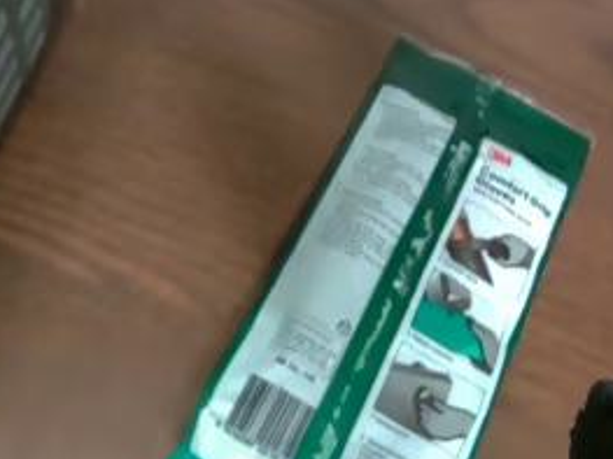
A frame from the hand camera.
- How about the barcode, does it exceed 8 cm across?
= no
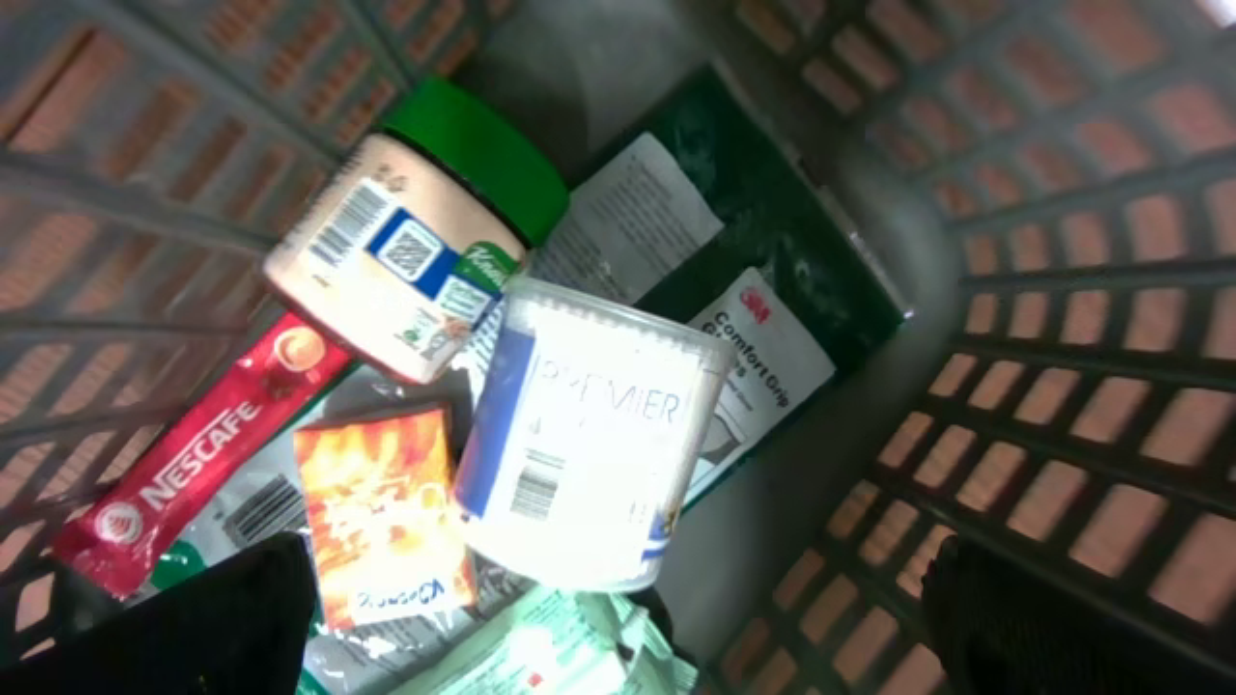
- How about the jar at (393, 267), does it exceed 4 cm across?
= yes
